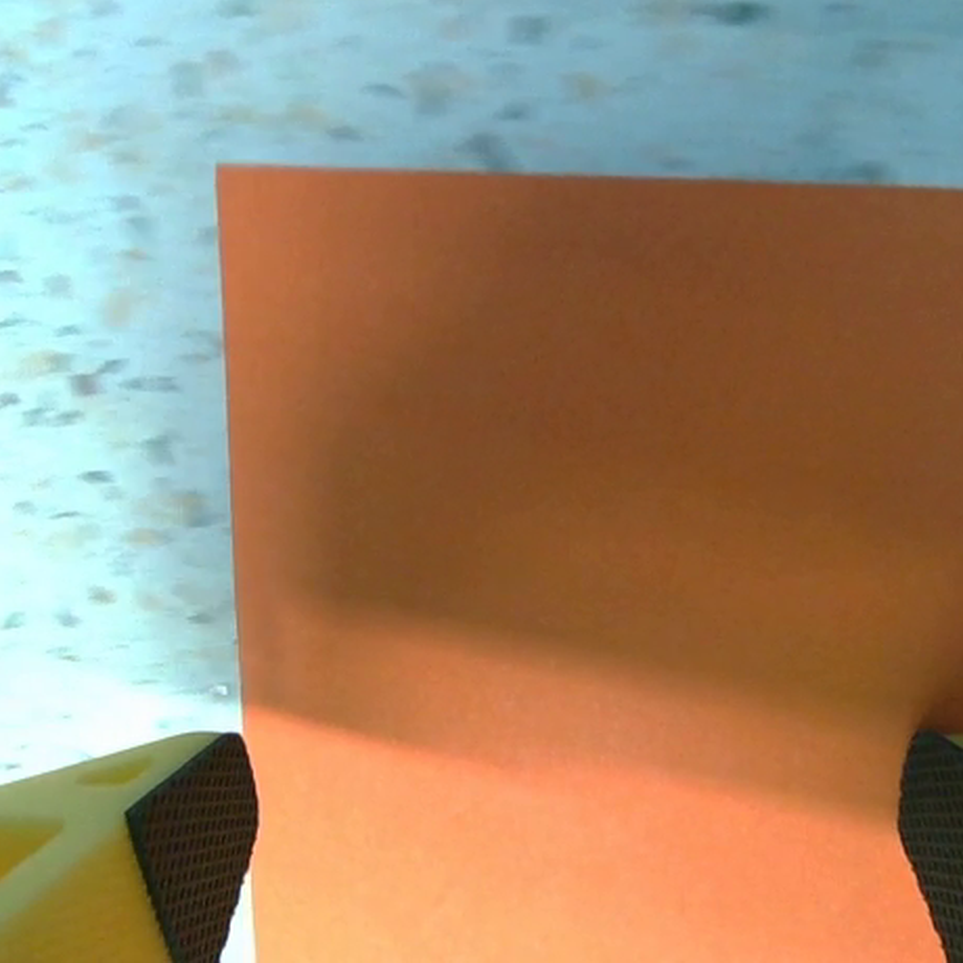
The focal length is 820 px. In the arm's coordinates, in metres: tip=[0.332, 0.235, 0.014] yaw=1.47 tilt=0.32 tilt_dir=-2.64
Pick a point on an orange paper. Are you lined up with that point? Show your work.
Orange paper: at (656, 493)
Where the gripper would land: (590, 744)
Error right in the image ~ 0.008 m
Error up in the image ~ 0.032 m
Image right, in the arm's axes = (cos(yaw), sin(yaw)) = (cos(1.47), sin(1.47)) = (0.101, 0.995)
Image up, in the arm's axes = (-sin(yaw), cos(yaw)) = (-0.995, 0.101)
Move = error right * image right + error up * image up = 0.008 * (0.101, 0.995) + 0.032 * (-0.995, 0.101) = (-0.031, 0.011) m
New position = tip + move = (0.332, 0.235) + (-0.031, 0.011) = (0.301, 0.246) m
Distance to move = sqrt((-0.031)**2 + 0.011**2) = 0.033 m
Lined up (within 0.02 m)? 0.033 >= 0.02, so no
